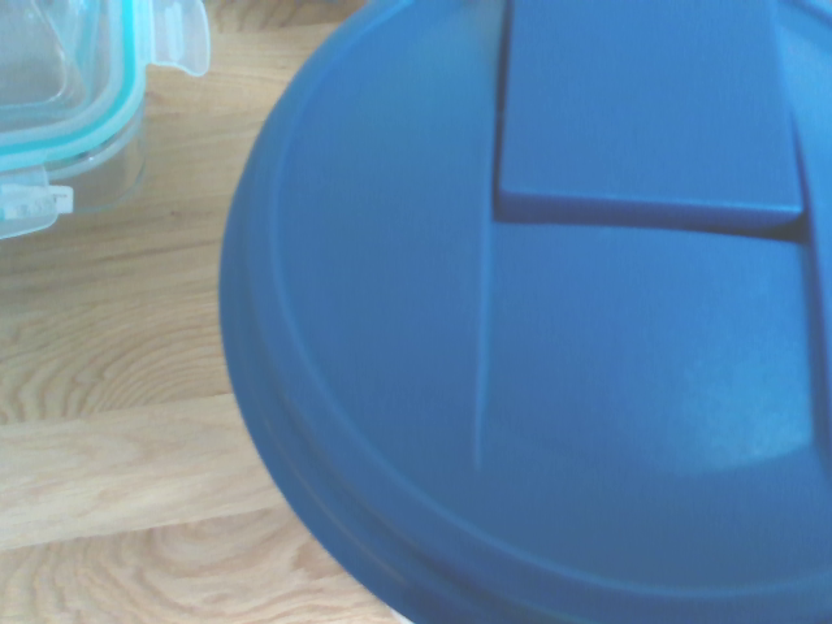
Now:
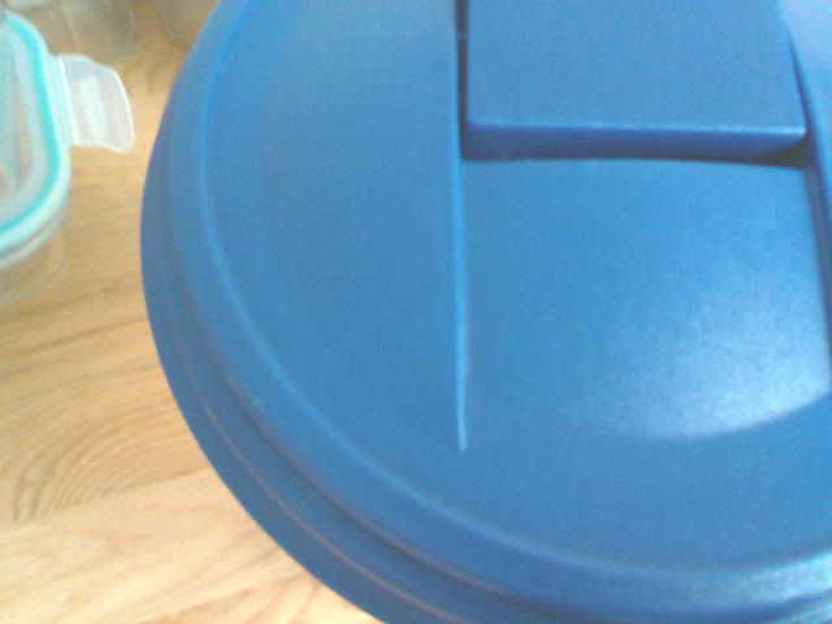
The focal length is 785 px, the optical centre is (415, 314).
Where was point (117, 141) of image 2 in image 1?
[192, 66]
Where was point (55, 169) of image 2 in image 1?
[129, 86]
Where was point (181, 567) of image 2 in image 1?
[207, 480]
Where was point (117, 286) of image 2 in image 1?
[185, 211]
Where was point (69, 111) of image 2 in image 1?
[152, 34]
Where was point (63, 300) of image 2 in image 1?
[133, 219]
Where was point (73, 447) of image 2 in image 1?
[124, 355]
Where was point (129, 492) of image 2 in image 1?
[169, 403]
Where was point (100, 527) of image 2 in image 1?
[138, 432]
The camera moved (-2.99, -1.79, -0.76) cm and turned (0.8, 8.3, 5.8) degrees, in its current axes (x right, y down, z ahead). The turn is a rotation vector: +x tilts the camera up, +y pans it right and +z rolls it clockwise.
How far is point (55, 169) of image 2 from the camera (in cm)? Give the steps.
In image 1: (129, 86)
Lens distortion: small
Without the rotation = (129, 86) rotated by (-0.8, -8.3, -5.8) degrees = (-30, 120)
Parallax in x = -30 - 55 = -85 px
Pixels from centre = -30 - 415 = -445 px
Depth = (focal length * move right - pixels from centre * move ahead) / parallax = (785 * (-2.99) - (-445) * (-0.76)) / (-85) = (-2347.15 - 338.2) / (-85) = -2685.35 / (-85) = 31.6 cm
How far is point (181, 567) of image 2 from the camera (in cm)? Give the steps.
In image 1: (207, 480)
Lens distortion: small
Without the rotation = (207, 480) rotated by (-0.8, -8.3, -5.8) degrees = (99, 527)
Parallax in x = 99 - 181 = -82 px
Pixels from centre = 99 - 415 = -316 px
Depth = (focal length * move right - pixels from centre * move ahead) / parallax = (785 * (-2.99) - (-316) * (-0.76)) / (-82) = (-2347.15 - 240.16) / (-82) = -2587.31 / (-82) = 31.6 cm
